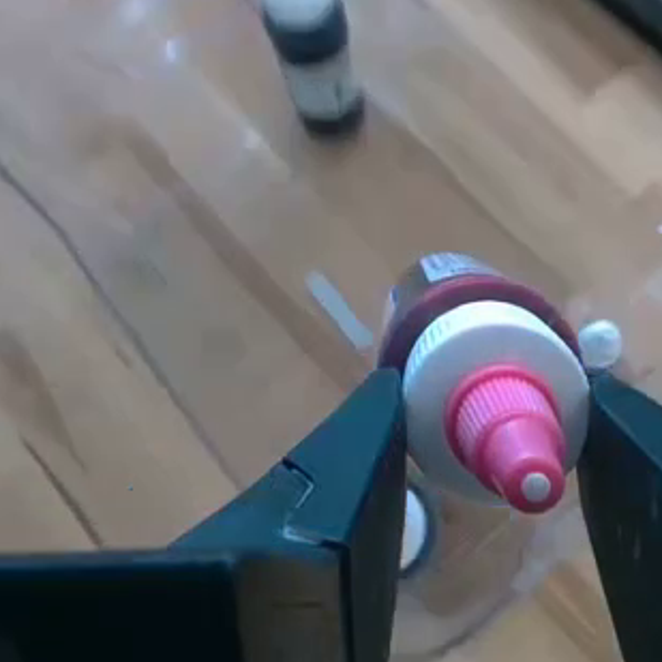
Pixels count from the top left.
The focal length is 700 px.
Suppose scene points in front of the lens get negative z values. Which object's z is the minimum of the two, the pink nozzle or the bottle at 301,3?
the bottle

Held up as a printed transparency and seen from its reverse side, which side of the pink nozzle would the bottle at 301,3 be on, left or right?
right

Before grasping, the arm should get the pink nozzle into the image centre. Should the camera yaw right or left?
right

